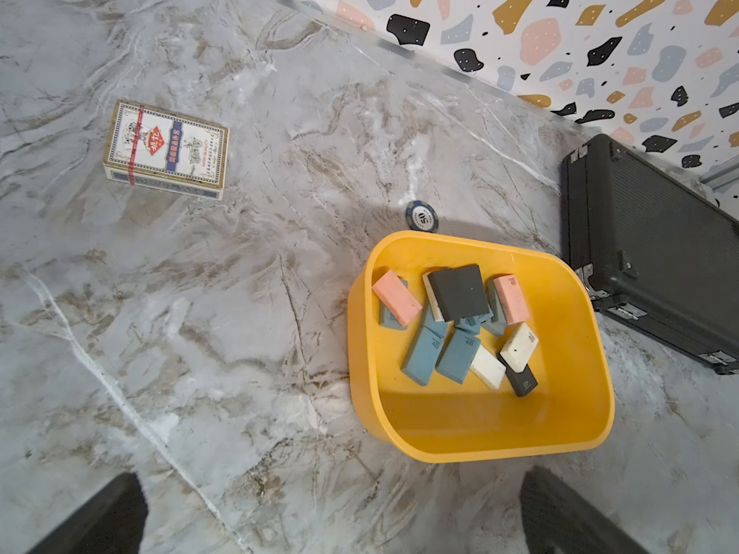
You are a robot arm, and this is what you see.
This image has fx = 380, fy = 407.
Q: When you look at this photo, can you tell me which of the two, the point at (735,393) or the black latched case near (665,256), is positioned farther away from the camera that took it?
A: The point at (735,393)
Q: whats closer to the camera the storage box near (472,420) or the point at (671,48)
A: The storage box near (472,420)
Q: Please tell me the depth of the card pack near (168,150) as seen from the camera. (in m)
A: 0.29 m
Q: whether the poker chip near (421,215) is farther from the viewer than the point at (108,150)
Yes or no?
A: Yes
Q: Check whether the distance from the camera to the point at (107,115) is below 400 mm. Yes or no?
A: Yes
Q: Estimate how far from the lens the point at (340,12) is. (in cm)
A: 47 cm
